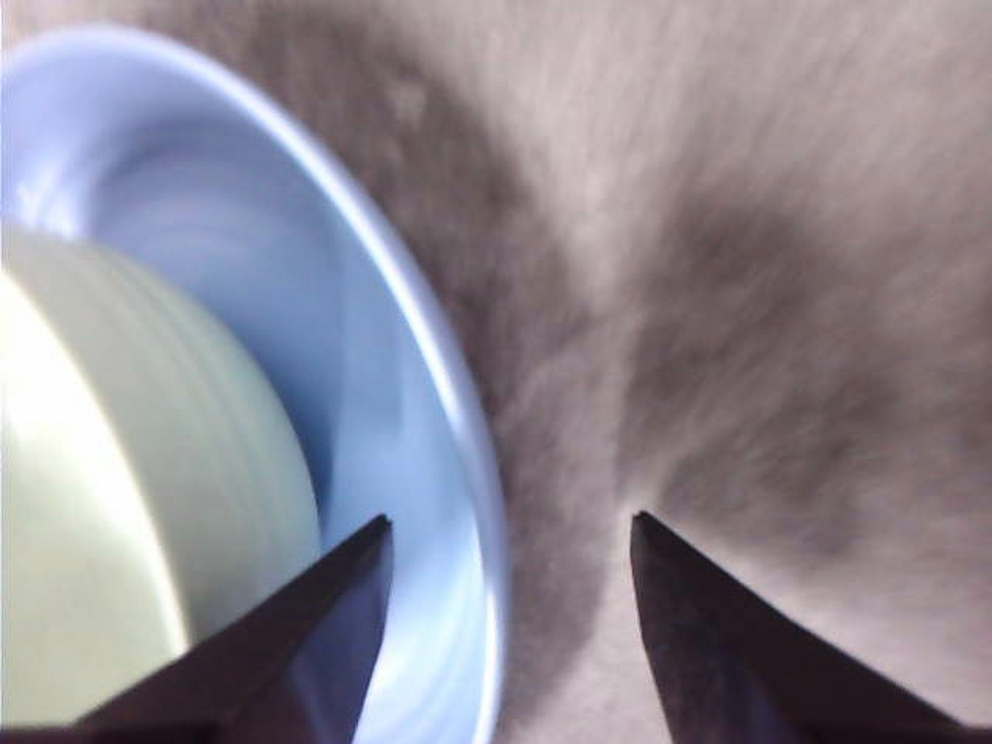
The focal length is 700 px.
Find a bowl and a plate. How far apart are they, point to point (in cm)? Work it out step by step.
Bowl: pixel (160, 510), depth ≈ 9.8 cm
Plate: pixel (143, 151), depth ≈ 16.4 cm
Gap across the image ≈ 8.0 cm
Depth gap = 16.4 - 9.8 = 6.6 cm
Total distance = sqrt(gap across the image^2 + depth gap^2) = sqrt(8.0^2 + 6.6^2) = 10.4 cm
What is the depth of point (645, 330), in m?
0.124
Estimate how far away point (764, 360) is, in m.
0.115
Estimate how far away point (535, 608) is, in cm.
14.9
